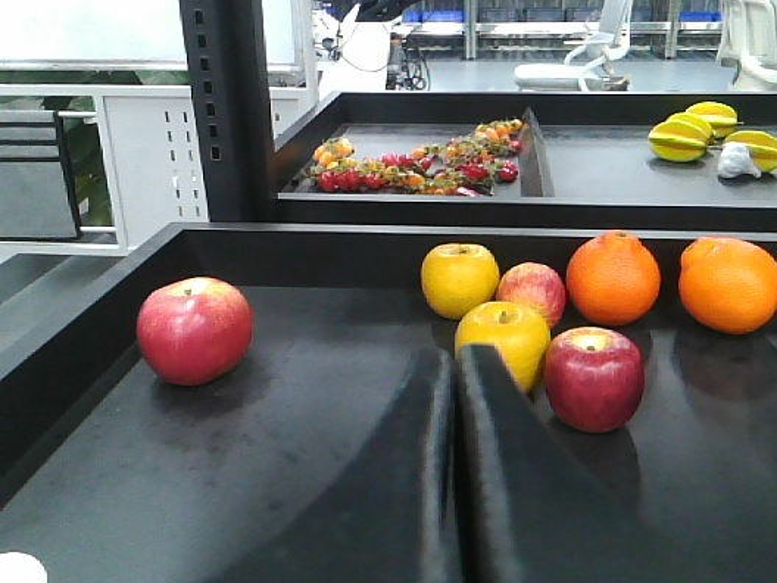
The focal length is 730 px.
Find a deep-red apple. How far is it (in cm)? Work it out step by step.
Position in the image: (194, 321)
Endpoints: (180, 282), (212, 378)
Apparent size = sqrt((212 - 180)^2 + (378 - 282)^2) = 101 px
Real size: about 8.9 cm
Depth = focal length * real size / apparent size = 730 * 8.9 / 101 = 64.3 cm
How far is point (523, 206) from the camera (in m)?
0.904
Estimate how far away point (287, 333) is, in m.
0.748
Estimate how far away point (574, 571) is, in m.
0.061
